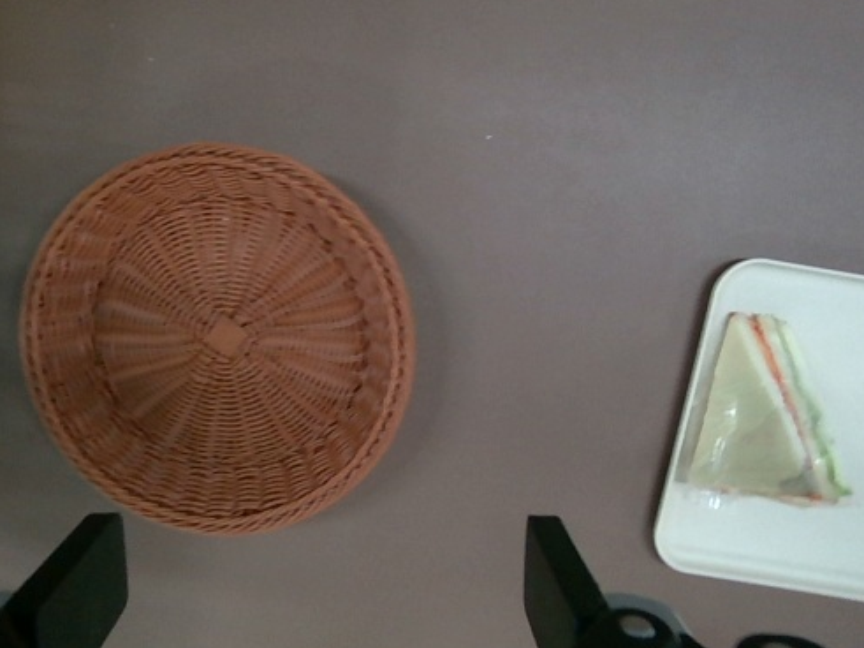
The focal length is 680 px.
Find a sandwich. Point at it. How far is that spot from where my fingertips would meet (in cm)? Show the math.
Where the fingertips would meet: at (330, 525), depth ≈ 16.3 cm
Sandwich: at (762, 434), depth ≈ 54.6 cm
Forward = object depth − fingertip depth = 54.6 − 16.3 = 38.3 cm
Right of the fingertips ≈ 31.9 cm
Down from the fingertips ≈ 5.0 cm
Straight-line distance = √(forward² + right² + down²) = √(38.3² + 31.9² + 5.0²) = 50.1 cm
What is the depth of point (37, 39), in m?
0.525
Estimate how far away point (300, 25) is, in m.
0.518
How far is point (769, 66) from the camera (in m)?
0.511
